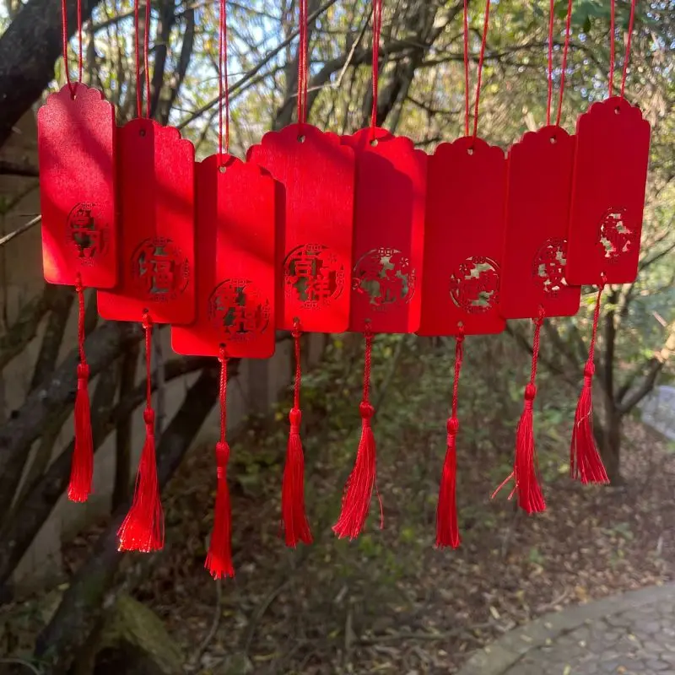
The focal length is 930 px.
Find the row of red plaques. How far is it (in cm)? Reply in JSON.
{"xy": [337, 224], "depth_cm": 48.3}
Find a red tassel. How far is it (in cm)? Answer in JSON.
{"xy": [146, 481], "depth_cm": 52.3}
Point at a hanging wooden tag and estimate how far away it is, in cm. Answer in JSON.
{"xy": [310, 225], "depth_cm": 48.6}
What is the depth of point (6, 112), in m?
0.647
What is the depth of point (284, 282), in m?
0.494
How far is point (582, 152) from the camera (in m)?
0.494
